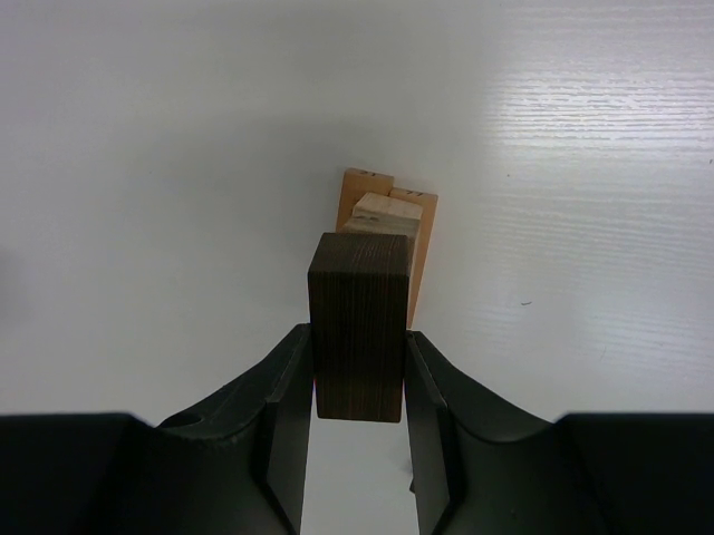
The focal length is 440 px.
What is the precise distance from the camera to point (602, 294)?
9.17 inches

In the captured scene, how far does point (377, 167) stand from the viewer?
0.763 feet

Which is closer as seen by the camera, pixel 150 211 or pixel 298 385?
pixel 298 385

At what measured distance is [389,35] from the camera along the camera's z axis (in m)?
0.208

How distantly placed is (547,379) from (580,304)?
0.167ft

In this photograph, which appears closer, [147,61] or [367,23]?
[367,23]

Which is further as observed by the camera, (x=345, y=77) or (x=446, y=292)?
(x=446, y=292)

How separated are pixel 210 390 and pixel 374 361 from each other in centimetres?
22.0

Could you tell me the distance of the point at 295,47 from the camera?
0.718 feet

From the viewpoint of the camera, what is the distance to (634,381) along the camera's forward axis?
247 millimetres

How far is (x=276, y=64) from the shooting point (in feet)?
0.734

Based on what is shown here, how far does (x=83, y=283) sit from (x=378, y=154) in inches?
8.99

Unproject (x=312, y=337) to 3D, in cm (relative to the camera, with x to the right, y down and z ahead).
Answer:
(-1.6, 2.0, 13.6)

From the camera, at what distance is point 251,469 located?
65mm

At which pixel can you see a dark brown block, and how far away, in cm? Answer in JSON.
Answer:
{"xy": [358, 326], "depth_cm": 13.2}

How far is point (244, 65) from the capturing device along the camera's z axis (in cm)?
22.7

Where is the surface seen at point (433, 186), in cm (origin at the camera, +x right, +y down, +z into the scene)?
(3.6, -4.5, 23.0)

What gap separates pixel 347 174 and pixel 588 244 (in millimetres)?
130
